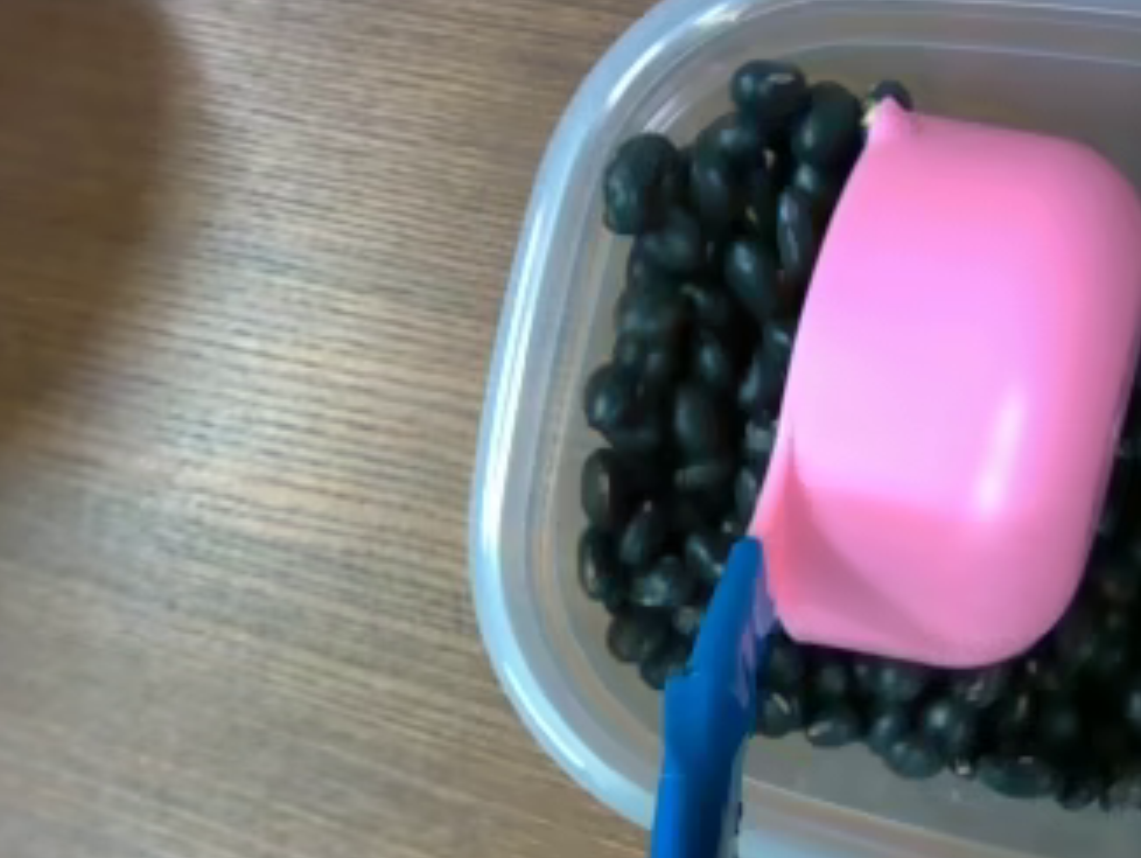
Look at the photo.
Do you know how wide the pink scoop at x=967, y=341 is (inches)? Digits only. 1.6
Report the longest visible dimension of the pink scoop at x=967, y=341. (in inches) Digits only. 2.6
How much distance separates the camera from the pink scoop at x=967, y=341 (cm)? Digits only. 13.4
